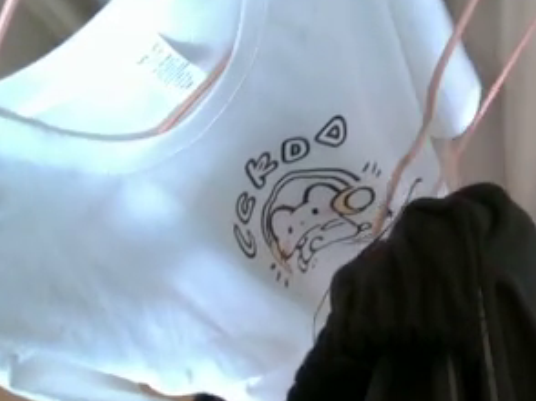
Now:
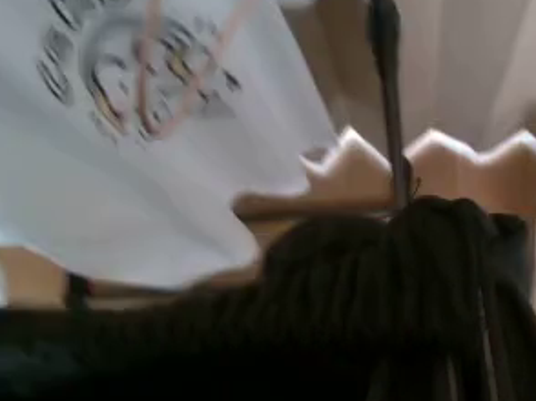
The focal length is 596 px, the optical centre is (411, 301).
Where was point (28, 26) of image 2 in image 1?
[229, 196]
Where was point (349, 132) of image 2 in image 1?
hidden
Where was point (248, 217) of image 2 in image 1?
hidden
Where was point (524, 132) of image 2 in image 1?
out of view
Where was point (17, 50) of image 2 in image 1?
[218, 219]
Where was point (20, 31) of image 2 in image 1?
[221, 202]
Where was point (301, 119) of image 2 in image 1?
hidden
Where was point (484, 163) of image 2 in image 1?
out of view
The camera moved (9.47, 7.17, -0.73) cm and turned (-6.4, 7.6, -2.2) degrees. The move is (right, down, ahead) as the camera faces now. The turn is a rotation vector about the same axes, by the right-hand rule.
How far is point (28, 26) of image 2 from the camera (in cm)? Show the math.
In image 1: (229, 196)
Lens distortion: too large to triangulate
Depth ≈ 48.5 cm
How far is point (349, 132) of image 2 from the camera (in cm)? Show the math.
In image 1: hidden, so can't triangulate
Depth ≈ 138.8 cm
